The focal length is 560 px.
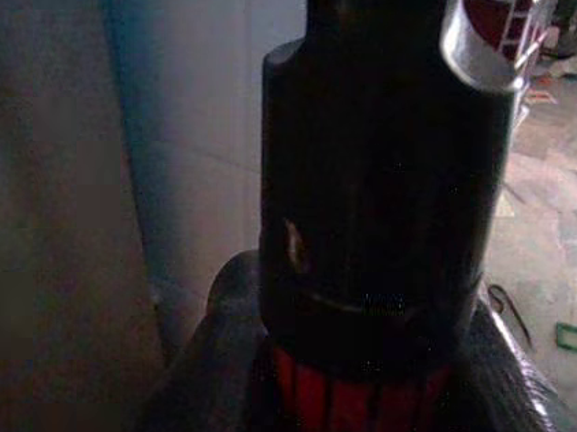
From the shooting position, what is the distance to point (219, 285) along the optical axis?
3.34 inches

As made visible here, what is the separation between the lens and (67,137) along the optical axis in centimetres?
52.1

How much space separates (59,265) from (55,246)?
2.3 centimetres

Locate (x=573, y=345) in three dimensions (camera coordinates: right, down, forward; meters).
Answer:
(0.557, 0.252, 1.059)

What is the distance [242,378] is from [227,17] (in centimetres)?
52.6

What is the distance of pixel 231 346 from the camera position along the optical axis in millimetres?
65

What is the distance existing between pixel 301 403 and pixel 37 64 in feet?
1.583

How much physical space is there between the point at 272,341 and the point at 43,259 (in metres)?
0.532

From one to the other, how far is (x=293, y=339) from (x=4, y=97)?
0.468 m

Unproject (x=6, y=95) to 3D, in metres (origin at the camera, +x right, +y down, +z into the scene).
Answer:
(-0.226, -0.096, 0.456)

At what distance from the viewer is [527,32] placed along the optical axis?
1.376ft

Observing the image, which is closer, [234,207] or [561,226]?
[234,207]

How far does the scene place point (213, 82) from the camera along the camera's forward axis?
591mm

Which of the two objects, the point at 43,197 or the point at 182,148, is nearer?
the point at 43,197

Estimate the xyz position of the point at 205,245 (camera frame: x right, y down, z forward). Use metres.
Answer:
(-0.108, 0.040, 0.734)

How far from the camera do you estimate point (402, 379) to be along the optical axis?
5.9cm

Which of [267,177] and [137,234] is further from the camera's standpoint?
[137,234]

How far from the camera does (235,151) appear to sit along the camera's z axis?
0.622 metres

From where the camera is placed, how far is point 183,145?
0.665m

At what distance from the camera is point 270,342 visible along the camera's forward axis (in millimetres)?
66

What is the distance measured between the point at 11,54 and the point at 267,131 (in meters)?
0.458

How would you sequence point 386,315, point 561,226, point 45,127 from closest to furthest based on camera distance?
1. point 386,315
2. point 45,127
3. point 561,226

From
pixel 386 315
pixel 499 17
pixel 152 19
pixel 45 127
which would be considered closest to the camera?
pixel 386 315
